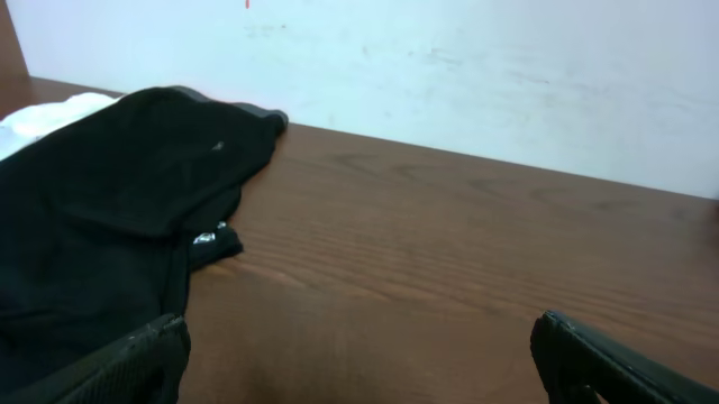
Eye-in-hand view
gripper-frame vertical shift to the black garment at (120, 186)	down: 6.4cm
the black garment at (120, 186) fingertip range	33.8cm
